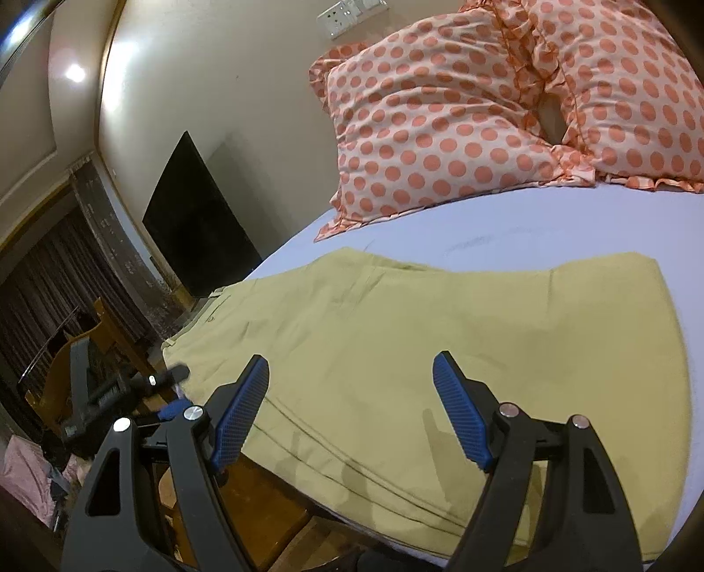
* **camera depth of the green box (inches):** Green box not visible
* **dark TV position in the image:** x=198, y=220
